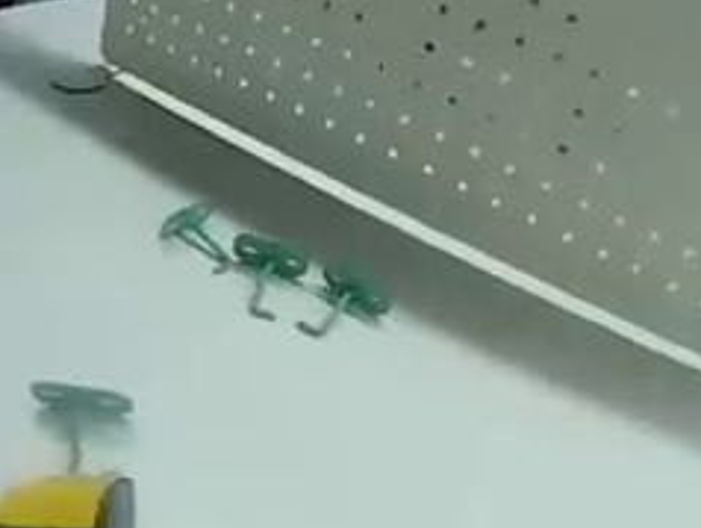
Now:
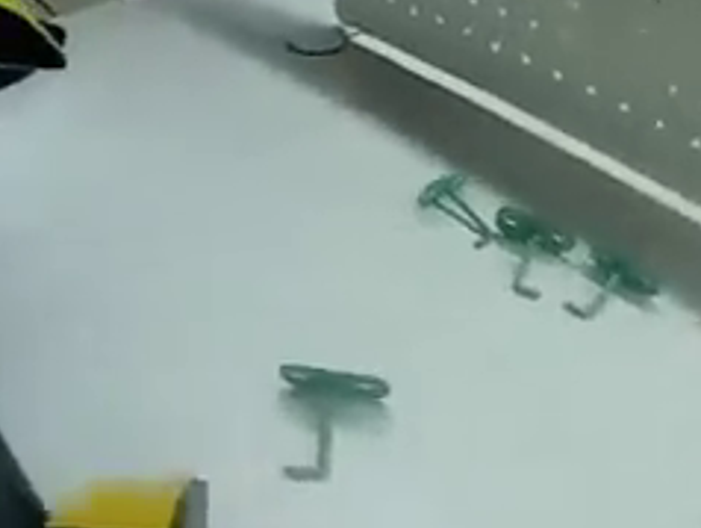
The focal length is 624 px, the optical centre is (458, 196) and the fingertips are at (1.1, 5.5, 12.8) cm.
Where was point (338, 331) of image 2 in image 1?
[87, 347]
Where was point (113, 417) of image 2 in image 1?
out of view
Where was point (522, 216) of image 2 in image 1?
[260, 244]
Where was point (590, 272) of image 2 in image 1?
[323, 294]
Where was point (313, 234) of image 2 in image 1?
[65, 263]
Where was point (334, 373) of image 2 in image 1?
[82, 389]
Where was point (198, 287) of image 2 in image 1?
out of view
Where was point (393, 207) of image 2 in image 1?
[138, 238]
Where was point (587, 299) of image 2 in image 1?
[320, 318]
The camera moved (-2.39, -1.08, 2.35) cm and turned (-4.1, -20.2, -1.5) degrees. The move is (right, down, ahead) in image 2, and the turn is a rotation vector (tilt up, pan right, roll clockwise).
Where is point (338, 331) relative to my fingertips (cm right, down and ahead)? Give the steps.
Same point in image 1: (87, 347)
Lens distortion: too large to triangulate
Depth by eye ≈ 26.9 cm
Right of the camera ≈ -5.3 cm
Down from the camera ≈ 6.0 cm
Offset = (right, down, depth) − fingertips = (-5.3, 6.0, 26.9) − (1.1, 5.5, 12.8) = (-6.4, 0.5, 14.1) cm
Between the fingers? no
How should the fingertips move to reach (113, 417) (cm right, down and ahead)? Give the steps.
Same point in image 1: out of view, so can't triangulate
Depth by eye ≈ 20.8 cm
Right of the camera ≈ -13.7 cm
Down from the camera ≈ 8.7 cm
Offset = (right, down, depth) − fingertips = (-13.7, 8.7, 20.8) − (1.1, 5.5, 12.8) = (-14.8, 3.2, 8.0) cm
Between the fingers? no
